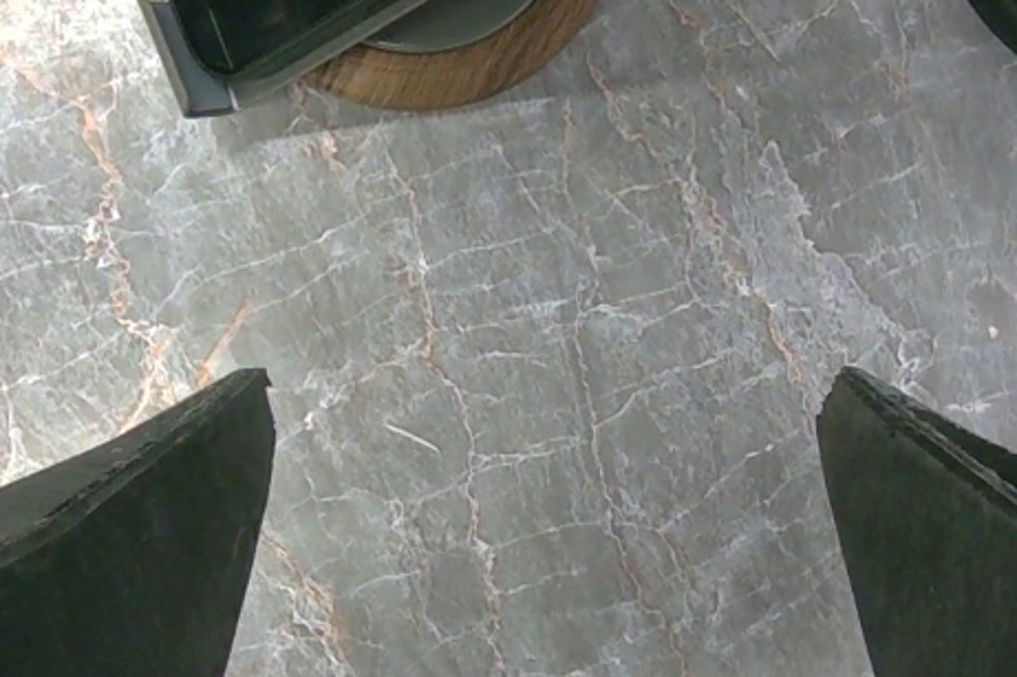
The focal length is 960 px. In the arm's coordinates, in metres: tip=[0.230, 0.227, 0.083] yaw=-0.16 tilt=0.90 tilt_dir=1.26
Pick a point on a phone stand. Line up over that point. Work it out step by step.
Phone stand: at (530, 56)
Going straight down, the gripper lands at: (489, 349)
Gap right in the image ~ 0.008 m
Gap up in the image ~ 0.067 m
Image right, in the arm's axes = (cos(yaw), sin(yaw)) = (cos(-0.16), sin(-0.16)) = (0.987, -0.159)
Image up, in the arm's axes = (-sin(yaw), cos(yaw)) = (0.159, 0.987)
Move = gap right * image right + gap up * image up = 0.008 * (0.987, -0.159) + 0.067 * (0.159, 0.987) = (0.019, 0.065) m
New position = tip + move = (0.230, 0.227) + (0.019, 0.065) = (0.249, 0.292) m
Distance to move = sqrt(0.019**2 + 0.065**2) = 0.068 m
Lined up before moving (within 0.02 m)? 0.068 >= 0.02, so no
